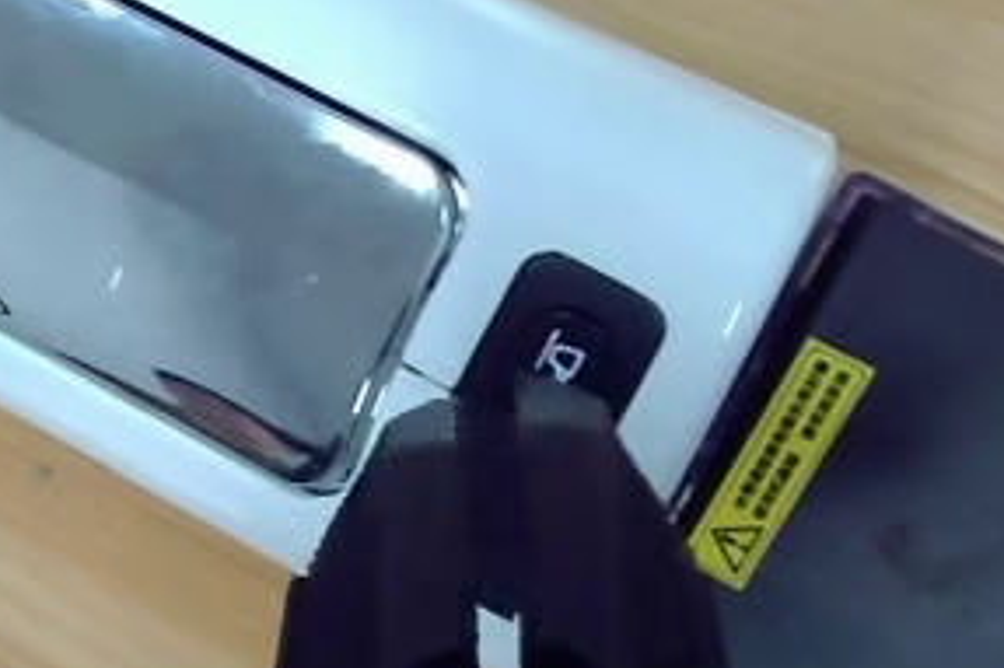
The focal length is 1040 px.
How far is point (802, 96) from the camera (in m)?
0.32
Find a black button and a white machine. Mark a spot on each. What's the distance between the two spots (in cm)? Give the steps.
Black button: at (578, 327), depth: about 13.1 cm
White machine: at (215, 176), depth: about 13.7 cm
Gap in the image plane: about 5.2 cm
Depth gap = 13.7 - 13.1 = 0.6 cm
Straight-line distance = sqrt(gap in the image plane^2 + depth gap^2) = sqrt(5.2^2 + 0.6^2) = 5.2 cm
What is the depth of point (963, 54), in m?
0.31
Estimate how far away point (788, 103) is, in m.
0.32
